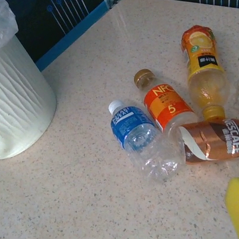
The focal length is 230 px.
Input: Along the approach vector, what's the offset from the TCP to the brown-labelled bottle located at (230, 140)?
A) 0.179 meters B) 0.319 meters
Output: A) 0.179 meters
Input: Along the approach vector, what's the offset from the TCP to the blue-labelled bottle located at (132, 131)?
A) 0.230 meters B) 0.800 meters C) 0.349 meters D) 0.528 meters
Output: A) 0.230 meters
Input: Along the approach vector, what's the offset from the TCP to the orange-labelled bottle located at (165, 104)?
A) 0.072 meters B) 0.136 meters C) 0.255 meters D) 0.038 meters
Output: C) 0.255 meters
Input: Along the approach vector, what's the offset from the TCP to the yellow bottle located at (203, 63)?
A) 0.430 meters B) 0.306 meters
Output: B) 0.306 meters
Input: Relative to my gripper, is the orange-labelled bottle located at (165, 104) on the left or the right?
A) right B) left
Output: A) right
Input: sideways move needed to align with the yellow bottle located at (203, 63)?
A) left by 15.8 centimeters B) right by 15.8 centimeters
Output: B) right by 15.8 centimeters
